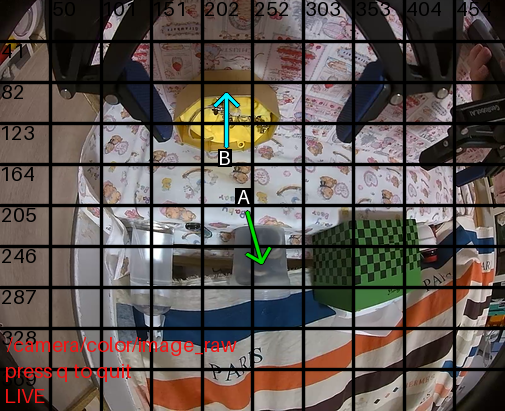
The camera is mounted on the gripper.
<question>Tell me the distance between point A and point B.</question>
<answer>20.8 cm</answer>
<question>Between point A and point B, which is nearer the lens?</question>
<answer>point B</answer>
